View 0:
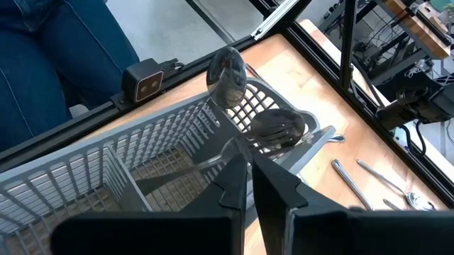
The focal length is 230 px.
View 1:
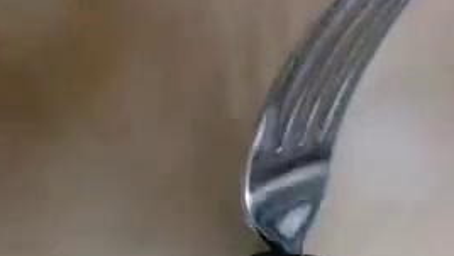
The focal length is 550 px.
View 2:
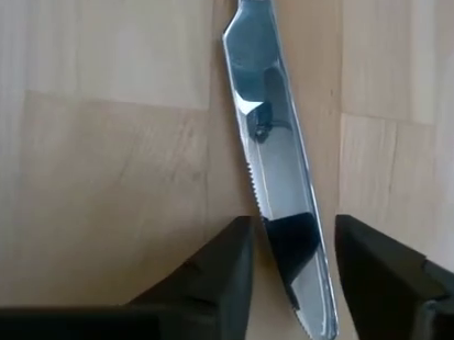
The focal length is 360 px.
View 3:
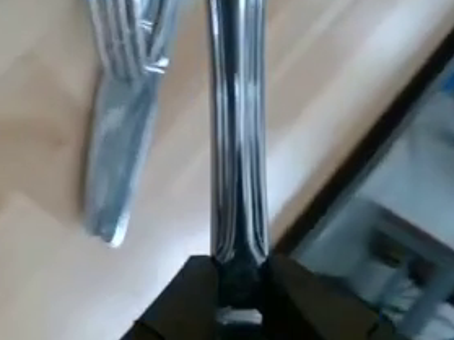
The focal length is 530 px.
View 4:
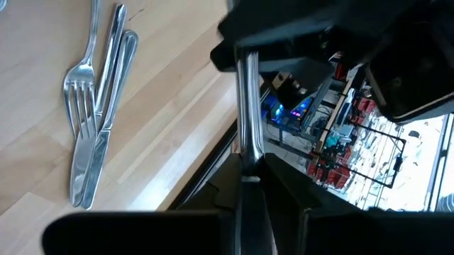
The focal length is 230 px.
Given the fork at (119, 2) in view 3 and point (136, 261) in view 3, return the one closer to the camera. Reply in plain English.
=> The fork at (119, 2) in view 3 is the nearer one.
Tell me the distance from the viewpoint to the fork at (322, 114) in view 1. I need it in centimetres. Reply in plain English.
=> It's about 10.1 centimetres away.
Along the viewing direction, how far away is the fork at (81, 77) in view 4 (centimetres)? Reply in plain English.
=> 21.5 centimetres, roughly.
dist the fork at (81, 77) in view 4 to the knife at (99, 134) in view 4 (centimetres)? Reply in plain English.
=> Just about 6.7 centimetres.
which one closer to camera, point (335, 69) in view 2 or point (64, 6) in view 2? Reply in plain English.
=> Point (64, 6) in view 2 sits closer.
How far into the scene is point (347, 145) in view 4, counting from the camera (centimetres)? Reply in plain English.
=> Around 373.0 centimetres.
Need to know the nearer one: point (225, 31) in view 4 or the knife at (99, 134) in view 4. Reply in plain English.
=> The nearer one is point (225, 31) in view 4.
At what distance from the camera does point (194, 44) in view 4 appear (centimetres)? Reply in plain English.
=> Depth: 33.0 centimetres.
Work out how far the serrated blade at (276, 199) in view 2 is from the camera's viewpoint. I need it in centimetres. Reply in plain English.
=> The depth is 10.1 centimetres.
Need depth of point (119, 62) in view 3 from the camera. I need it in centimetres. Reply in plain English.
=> Approximately 24.4 centimetres.
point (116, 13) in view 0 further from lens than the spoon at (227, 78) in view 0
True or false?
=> true
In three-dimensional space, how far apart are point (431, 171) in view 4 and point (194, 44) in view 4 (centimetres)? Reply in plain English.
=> My estimate is 436.6 centimetres.
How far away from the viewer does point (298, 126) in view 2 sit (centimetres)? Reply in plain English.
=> The camera is 10.6 centimetres from point (298, 126) in view 2.
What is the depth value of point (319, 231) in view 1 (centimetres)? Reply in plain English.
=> Roughly 11.3 centimetres.
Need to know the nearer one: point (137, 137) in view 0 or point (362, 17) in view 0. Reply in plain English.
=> Point (137, 137) in view 0, it seems.
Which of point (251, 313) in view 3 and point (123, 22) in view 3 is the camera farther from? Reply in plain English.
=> It would be point (123, 22) in view 3.
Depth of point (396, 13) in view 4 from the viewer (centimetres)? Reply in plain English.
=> Approximately 10.1 centimetres.
